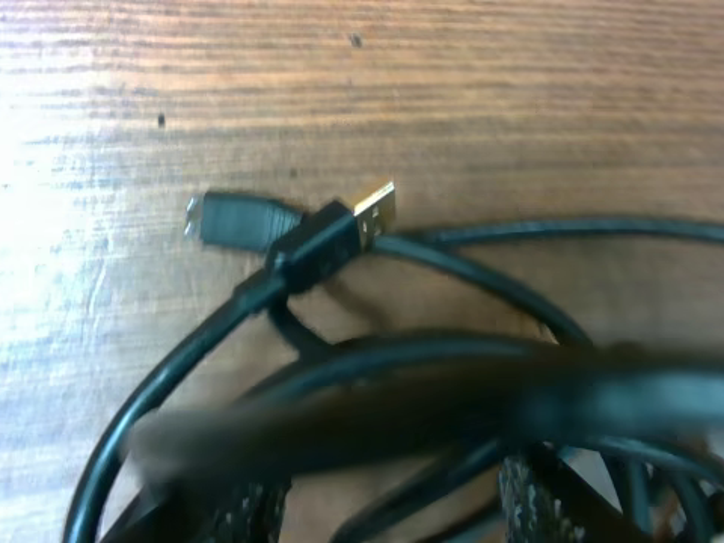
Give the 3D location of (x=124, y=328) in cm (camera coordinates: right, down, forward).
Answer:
(-6.2, 1.5, 13.3)

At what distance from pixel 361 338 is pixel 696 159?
12.8 cm

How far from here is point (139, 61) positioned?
5.12 inches

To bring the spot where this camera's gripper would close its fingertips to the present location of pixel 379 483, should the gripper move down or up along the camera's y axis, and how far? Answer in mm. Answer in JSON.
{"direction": "down", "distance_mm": 28}

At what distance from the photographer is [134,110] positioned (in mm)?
131

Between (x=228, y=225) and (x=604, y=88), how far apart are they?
12.1cm

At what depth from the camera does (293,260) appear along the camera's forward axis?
10.8cm

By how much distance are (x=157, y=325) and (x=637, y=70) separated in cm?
16.3

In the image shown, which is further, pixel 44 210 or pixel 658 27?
pixel 658 27

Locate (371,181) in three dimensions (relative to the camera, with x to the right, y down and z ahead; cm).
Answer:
(0.3, -2.6, 14.0)

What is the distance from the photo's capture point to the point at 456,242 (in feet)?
0.468

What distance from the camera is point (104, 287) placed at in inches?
5.20

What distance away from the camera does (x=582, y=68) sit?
0.147 metres

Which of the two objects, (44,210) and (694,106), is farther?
(694,106)

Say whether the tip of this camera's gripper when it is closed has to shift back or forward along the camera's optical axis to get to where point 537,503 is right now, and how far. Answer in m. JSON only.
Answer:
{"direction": "back", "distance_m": 0.025}

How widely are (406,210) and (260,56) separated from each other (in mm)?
57

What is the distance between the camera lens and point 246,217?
5.11 inches

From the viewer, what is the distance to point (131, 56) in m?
0.130

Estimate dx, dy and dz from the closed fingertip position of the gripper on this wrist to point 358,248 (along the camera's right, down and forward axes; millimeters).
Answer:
(-7, -40, 25)

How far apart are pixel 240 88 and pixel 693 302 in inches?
6.24

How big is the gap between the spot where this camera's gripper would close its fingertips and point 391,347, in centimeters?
2.1

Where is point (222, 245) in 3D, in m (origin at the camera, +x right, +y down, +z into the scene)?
(-0.037, -0.007, 0.134)

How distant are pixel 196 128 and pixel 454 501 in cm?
13.0

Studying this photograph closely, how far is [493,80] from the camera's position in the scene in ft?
0.469
